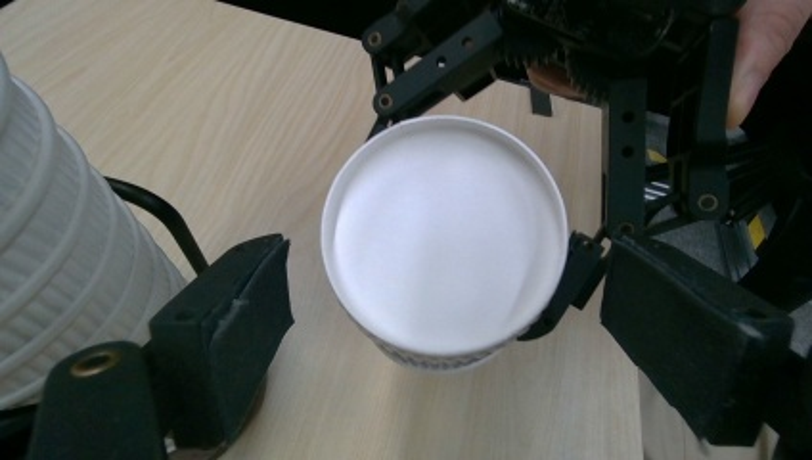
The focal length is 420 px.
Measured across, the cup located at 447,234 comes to 2.2 in.
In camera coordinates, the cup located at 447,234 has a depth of 3.9 in.
